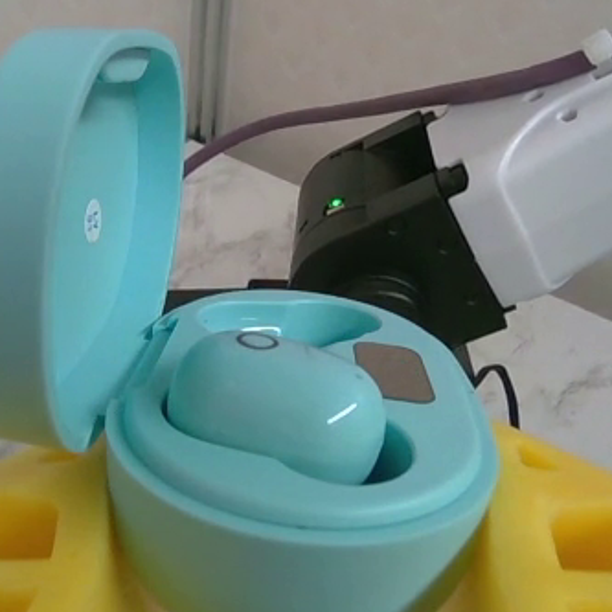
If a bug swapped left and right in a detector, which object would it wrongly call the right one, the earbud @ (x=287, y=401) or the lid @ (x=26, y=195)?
the lid
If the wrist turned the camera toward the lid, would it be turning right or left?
left
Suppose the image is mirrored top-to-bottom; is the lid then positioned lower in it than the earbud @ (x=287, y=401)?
yes
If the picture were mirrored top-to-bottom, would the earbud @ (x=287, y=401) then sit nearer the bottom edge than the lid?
no
